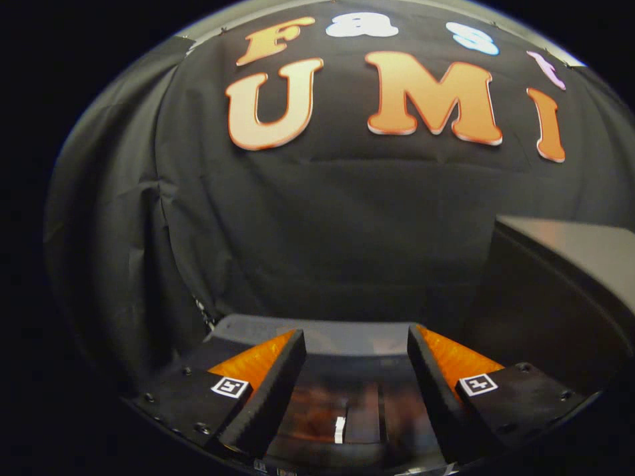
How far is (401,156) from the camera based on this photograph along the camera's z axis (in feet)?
1.535

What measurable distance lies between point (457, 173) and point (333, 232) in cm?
37.4

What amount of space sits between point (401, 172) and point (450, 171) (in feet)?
0.422

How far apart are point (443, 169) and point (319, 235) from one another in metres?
0.382

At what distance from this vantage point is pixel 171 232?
0.668 m

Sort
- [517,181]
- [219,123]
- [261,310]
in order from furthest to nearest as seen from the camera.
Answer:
1. [261,310]
2. [219,123]
3. [517,181]

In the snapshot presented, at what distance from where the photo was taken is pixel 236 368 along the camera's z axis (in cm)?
9.0

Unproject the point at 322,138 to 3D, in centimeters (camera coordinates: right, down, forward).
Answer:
(0.2, -28.9, 50.3)

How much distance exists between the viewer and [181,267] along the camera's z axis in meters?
0.696

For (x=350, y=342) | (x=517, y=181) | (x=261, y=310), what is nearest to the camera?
(x=350, y=342)

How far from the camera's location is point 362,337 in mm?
310

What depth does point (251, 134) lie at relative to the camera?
0.546 metres

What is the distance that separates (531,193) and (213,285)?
113.8 cm

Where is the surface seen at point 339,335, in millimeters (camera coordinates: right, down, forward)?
(31, 181, 323)

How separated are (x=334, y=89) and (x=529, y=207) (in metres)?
0.662

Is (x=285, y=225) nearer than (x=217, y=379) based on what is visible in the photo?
No

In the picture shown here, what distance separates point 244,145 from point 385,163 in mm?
401

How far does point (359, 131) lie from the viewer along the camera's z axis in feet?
1.551

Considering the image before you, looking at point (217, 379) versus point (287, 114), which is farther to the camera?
point (287, 114)

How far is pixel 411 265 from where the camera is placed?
55.6 centimetres

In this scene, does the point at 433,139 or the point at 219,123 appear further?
the point at 219,123

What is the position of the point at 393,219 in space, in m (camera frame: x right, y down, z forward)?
(0.191, -0.057, 0.527)

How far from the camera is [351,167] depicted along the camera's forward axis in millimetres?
511
